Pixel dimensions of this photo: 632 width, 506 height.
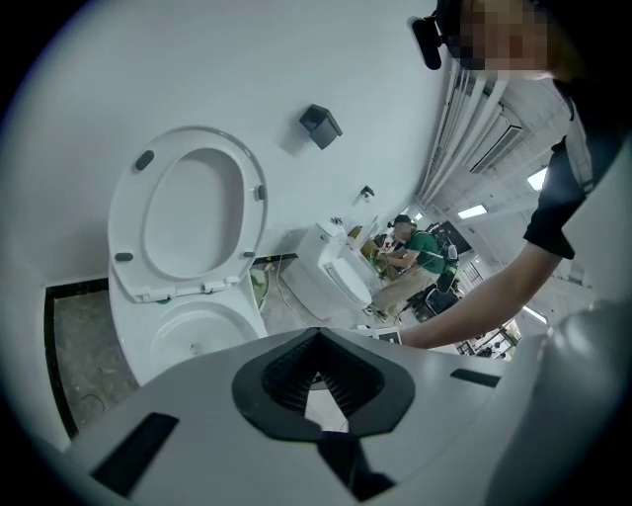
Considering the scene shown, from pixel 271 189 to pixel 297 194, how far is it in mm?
216

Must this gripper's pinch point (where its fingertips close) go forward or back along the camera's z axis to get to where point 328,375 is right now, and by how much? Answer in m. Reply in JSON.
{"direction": "back", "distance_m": 0.020}

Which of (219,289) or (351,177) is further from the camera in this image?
(351,177)

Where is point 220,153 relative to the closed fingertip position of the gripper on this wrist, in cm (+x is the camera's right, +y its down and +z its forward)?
(-20.3, -25.9, 13.5)

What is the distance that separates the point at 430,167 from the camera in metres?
2.181

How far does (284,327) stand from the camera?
101.1 cm

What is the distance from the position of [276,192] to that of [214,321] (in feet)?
2.321

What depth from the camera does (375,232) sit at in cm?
242.2

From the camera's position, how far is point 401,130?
40.99 inches

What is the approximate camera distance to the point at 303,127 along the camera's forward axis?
23.09 inches

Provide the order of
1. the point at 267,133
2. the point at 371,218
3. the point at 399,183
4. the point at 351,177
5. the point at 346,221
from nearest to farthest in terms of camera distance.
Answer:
the point at 267,133 < the point at 351,177 < the point at 346,221 < the point at 399,183 < the point at 371,218

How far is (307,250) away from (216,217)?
832mm

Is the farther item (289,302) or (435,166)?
(435,166)

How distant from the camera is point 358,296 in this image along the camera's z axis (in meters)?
1.035

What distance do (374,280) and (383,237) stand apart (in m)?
0.863

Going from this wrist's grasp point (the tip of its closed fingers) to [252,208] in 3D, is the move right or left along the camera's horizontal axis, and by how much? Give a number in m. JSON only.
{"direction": "left", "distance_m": 0.175}

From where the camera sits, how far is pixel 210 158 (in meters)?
0.246

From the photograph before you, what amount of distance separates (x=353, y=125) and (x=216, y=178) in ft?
2.900

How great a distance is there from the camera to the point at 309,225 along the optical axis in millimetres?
1360

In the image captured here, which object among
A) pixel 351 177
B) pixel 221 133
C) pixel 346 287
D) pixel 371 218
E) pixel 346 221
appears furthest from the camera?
pixel 371 218

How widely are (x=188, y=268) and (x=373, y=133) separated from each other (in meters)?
1.335

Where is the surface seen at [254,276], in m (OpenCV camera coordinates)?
(-0.444, 0.172, 1.038)

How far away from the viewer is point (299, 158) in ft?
2.376

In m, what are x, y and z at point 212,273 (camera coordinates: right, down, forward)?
(-0.299, 0.060, 0.385)

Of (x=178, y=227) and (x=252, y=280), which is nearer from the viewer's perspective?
(x=178, y=227)

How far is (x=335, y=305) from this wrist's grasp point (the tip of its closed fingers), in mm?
1130

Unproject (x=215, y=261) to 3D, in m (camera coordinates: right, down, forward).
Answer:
(-0.289, 0.025, 0.388)
